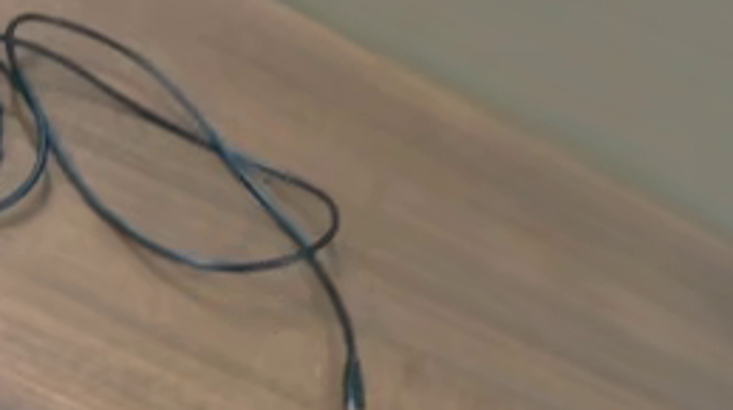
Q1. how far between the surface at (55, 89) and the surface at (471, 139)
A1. About 27.4 centimetres.

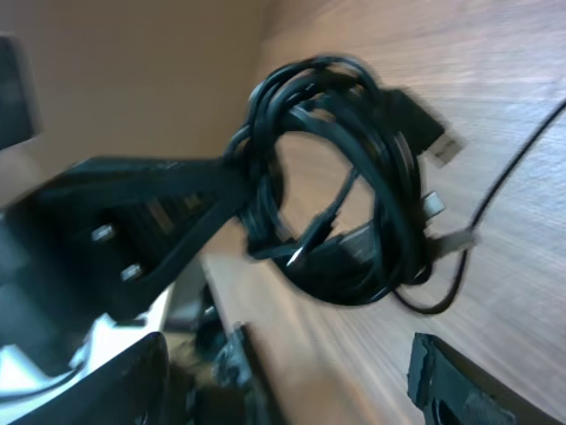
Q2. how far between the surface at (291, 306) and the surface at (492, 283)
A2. About 26.8 centimetres.

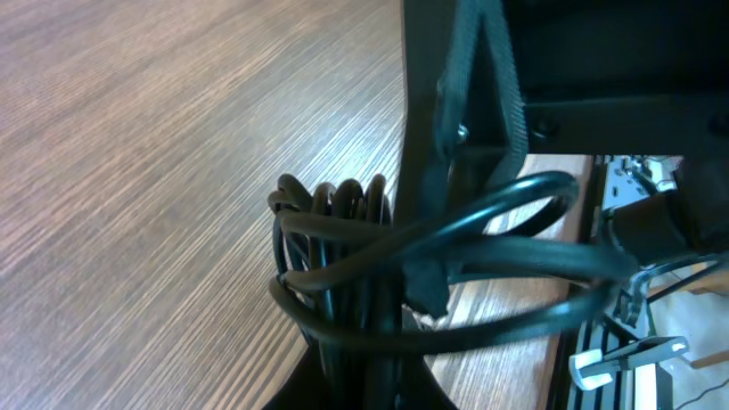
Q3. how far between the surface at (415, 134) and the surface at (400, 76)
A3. About 33.0 centimetres.

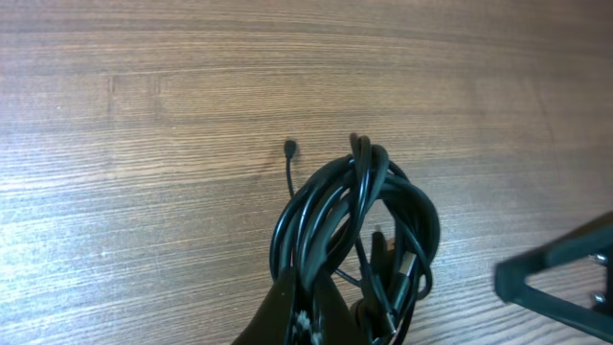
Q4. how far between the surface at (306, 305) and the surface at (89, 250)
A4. About 20.7 centimetres.

